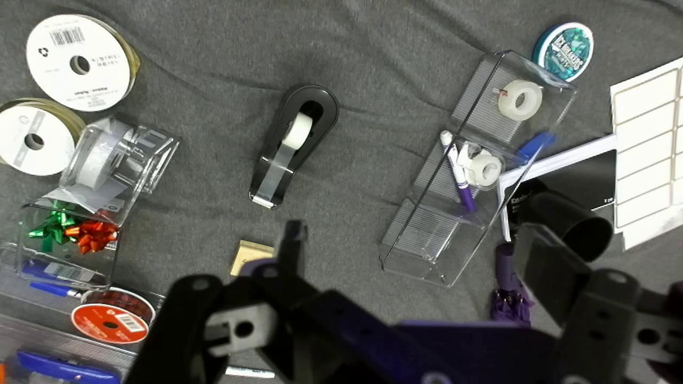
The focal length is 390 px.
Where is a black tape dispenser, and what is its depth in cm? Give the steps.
Location: (307, 116)
Opposite edges: (267, 207), (319, 86)
Size in the image = √((319 − 267)² + (207 − 86)²) = 132 px
Real size ≈ 16.2 cm
Distance from the camera = focal length × real size ÷ size in the image = 390 × 16.2 ÷ 132 = 47.9 cm
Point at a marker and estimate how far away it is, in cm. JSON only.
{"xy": [446, 136], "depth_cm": 56.9}
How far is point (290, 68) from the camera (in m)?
0.489
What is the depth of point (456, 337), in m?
0.092
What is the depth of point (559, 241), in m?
0.137
